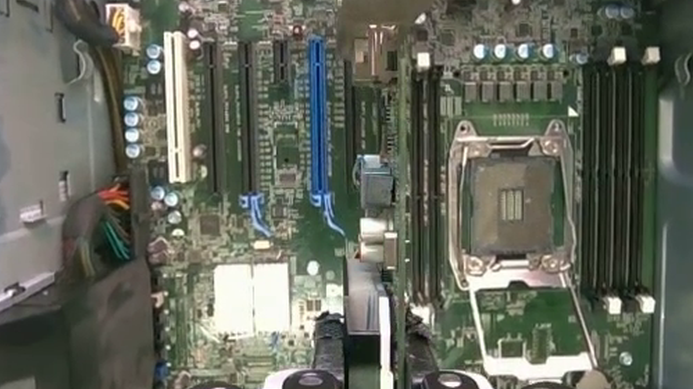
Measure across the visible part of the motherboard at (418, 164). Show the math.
Physical size ~ 31.2 cm
Opposite edges: (136, 162), (652, 167)
Size in pixels = sqrt((652 - 136)**2 + (167 - 162)**2) = 516 px
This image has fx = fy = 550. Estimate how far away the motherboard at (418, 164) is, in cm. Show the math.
Distance = focal length * physical size / size in pixels = 550 * 31.2 / 516 = 33.3 cm
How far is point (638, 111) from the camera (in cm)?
32.7
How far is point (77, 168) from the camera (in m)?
0.28
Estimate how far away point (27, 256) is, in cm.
23.1
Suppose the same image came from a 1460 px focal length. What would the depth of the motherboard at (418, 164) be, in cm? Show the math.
Distance = focal length * physical size / size in pixels = 1460 * 31.2 / 516 = 88.3 cm
